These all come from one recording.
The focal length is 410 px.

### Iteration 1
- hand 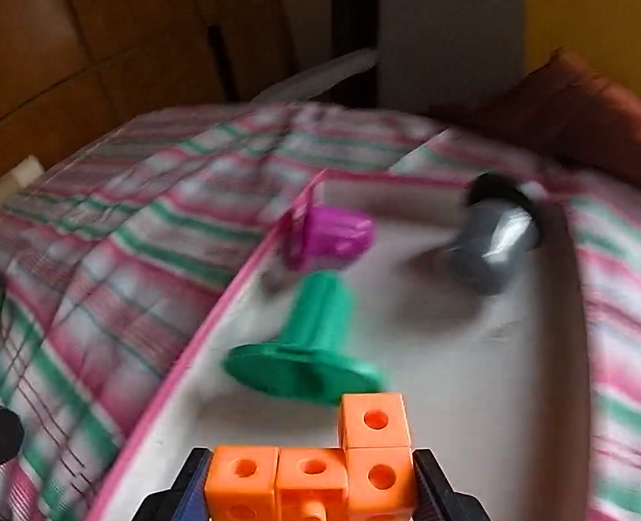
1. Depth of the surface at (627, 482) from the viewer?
12.1cm
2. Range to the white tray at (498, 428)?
15.7cm
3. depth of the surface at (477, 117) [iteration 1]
39.0cm

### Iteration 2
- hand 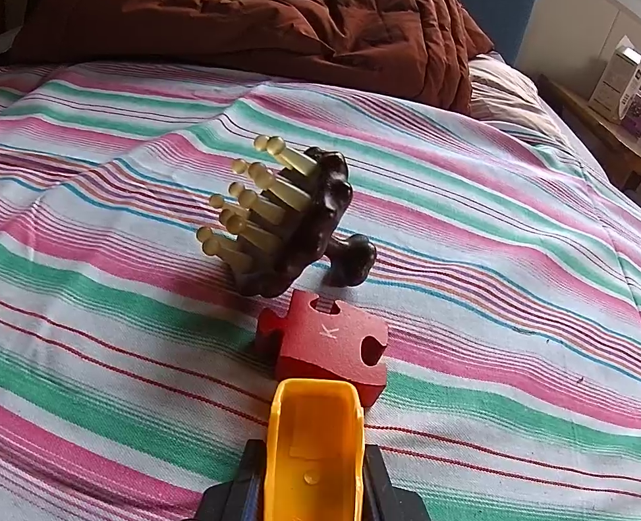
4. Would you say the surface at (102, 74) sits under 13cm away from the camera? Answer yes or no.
no
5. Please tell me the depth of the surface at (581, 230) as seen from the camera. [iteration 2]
28.3cm
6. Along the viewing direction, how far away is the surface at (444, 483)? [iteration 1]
8.6cm
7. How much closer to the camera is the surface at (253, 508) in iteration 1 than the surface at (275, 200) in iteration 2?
4.6cm
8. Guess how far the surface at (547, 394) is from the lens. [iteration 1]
16.4cm
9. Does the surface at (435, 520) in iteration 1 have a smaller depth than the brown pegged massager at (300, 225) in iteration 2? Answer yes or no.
yes
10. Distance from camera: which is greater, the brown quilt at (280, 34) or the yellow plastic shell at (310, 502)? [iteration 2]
the brown quilt
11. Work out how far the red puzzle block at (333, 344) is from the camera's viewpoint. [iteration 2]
13.0cm
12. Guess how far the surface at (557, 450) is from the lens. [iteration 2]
13.2cm
